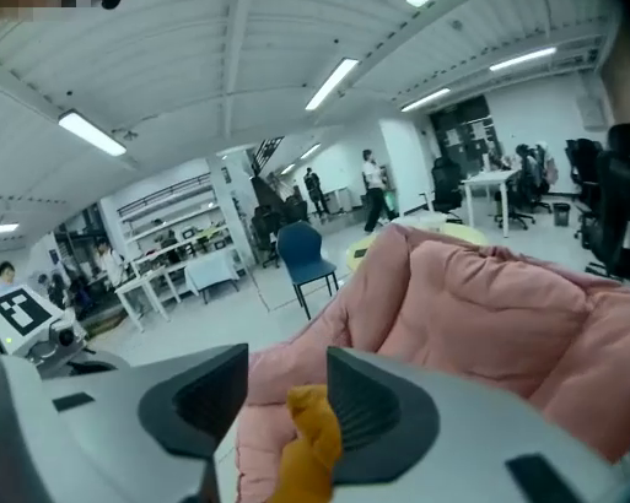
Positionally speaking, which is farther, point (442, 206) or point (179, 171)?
point (179, 171)

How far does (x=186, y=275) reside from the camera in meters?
2.278

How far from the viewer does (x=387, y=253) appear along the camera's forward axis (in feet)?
1.618

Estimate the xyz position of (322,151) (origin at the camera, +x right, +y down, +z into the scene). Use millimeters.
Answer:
(244, -2642, 4598)

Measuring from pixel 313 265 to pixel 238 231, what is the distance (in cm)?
222.2

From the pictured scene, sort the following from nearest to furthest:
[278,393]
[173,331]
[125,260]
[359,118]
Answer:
[278,393]
[173,331]
[125,260]
[359,118]

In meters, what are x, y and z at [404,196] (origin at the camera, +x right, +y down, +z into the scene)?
(2.023, -1.220, 3.958)

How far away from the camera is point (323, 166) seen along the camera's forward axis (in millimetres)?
4654

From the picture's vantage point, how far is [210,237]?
10.082ft

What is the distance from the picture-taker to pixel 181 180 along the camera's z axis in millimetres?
3085

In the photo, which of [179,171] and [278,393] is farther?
[179,171]

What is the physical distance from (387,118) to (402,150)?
0.771 meters

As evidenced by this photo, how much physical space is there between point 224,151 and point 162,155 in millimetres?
1181

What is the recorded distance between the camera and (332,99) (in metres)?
2.731

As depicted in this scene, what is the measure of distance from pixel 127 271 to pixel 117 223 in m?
0.882

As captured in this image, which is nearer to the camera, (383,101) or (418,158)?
(383,101)

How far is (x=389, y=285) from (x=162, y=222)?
12.569ft

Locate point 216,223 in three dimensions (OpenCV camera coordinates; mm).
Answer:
(-1812, -532, 3115)

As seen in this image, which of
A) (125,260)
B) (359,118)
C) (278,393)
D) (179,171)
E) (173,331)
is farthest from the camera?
(359,118)

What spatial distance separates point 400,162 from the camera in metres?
3.800

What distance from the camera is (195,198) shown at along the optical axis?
9.748 ft

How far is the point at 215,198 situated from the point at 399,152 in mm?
3987

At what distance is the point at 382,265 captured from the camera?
48.9 cm
